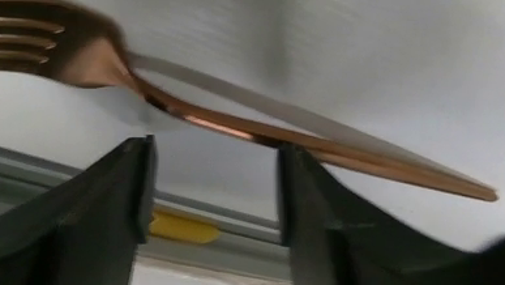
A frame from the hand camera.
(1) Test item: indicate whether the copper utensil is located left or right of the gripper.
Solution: Left.
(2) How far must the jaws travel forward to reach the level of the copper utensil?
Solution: 0.5 centimeters.
